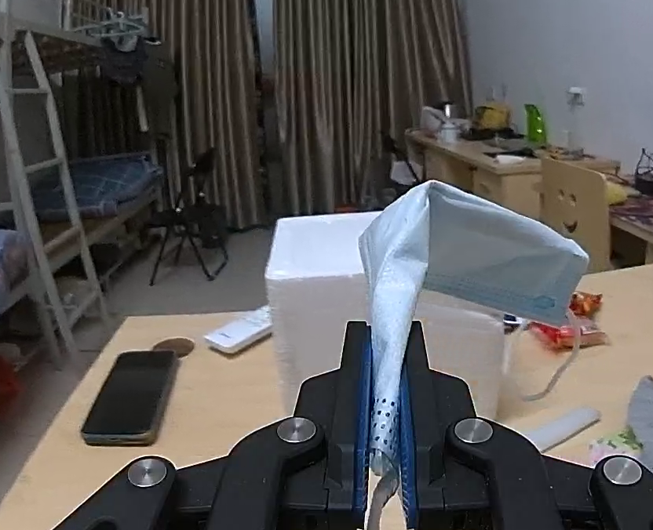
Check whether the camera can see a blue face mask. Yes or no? Yes.
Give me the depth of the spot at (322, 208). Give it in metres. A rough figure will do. ~3.78 meters.
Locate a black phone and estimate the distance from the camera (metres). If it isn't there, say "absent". (131, 398), 0.46 meters
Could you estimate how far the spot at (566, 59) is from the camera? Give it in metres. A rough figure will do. ~2.00 meters.
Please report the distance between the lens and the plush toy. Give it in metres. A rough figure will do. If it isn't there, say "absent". absent
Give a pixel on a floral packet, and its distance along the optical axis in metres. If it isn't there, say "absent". (614, 445), 0.33 meters
